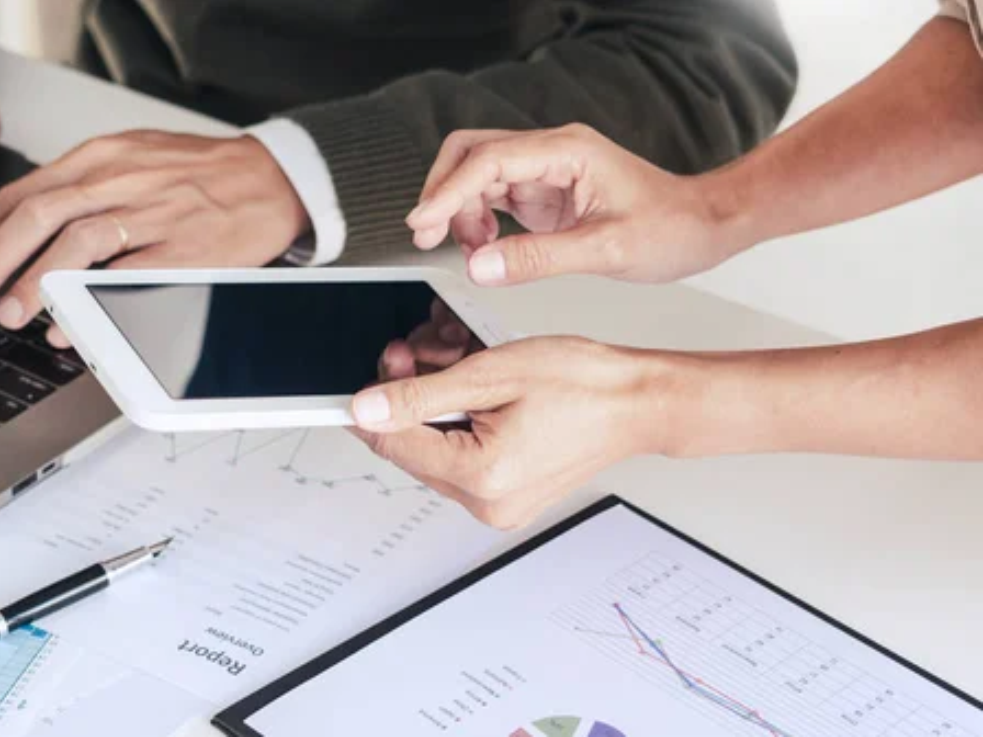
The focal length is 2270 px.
the black pen camera depth: 35.6 in
physical length of the white tablet at pixel (x=257, y=338): 6.8 in
the white tablet at pixel (x=257, y=338) depth from viewpoint: 36.4 in
